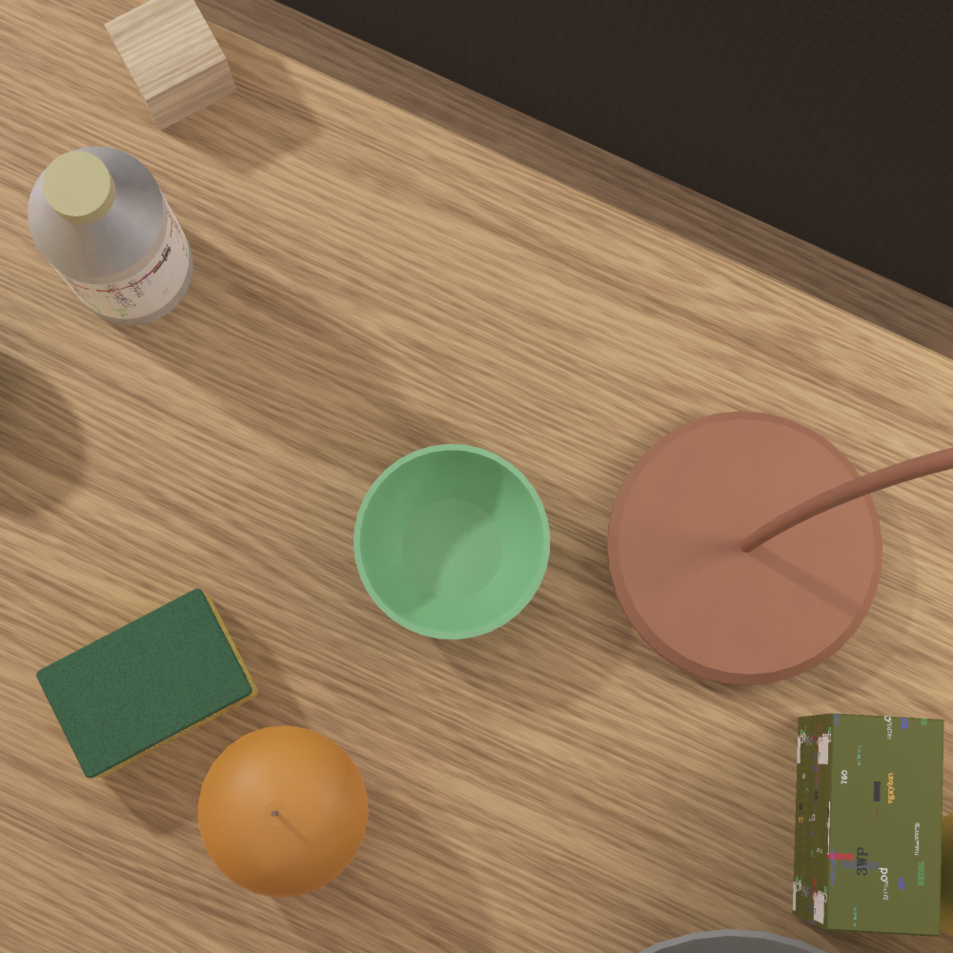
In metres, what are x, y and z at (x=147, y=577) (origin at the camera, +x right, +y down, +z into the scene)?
(-0.167, 0.051, 0.941)

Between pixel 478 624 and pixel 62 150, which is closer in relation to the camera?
pixel 478 624

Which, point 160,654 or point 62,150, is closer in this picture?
point 160,654

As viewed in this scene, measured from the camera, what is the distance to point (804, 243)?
186.8cm

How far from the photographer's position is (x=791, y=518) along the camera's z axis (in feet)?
2.65

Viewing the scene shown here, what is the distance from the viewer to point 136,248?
860mm

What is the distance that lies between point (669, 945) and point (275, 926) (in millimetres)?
197

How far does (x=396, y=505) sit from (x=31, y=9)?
1.085ft

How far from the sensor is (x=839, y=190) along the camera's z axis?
170.0 centimetres

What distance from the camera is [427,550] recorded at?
0.94 metres

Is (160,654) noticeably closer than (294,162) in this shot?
Yes

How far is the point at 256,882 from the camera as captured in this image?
0.86m

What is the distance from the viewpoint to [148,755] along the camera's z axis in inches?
36.53

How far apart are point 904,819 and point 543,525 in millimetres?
218

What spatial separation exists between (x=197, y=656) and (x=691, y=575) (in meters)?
0.25

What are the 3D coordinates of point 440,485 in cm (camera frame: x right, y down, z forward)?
(-1.8, 0.5, 94.0)

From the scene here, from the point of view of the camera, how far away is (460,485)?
3.084ft
